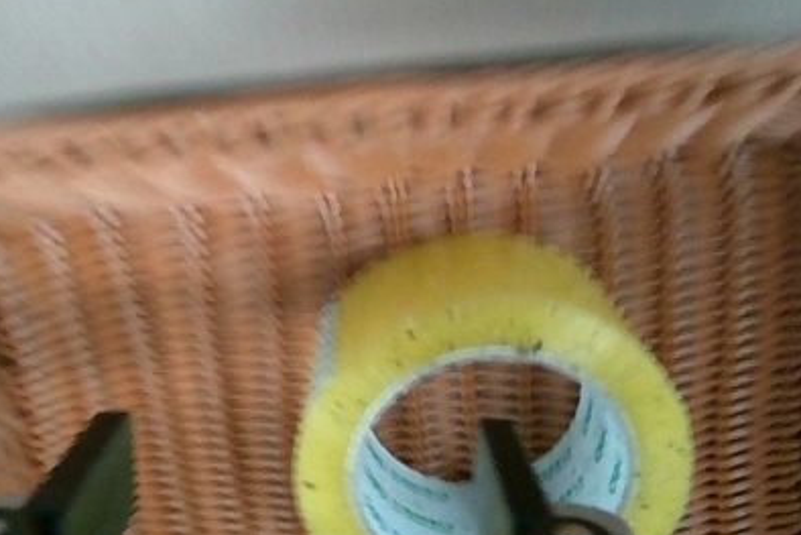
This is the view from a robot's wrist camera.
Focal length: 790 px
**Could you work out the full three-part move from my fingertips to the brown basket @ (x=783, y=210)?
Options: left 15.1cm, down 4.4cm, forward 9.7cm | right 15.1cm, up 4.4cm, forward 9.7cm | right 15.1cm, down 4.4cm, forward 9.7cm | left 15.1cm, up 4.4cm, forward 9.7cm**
right 15.1cm, up 4.4cm, forward 9.7cm

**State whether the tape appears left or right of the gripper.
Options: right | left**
right

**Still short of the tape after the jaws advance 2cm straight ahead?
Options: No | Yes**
Yes

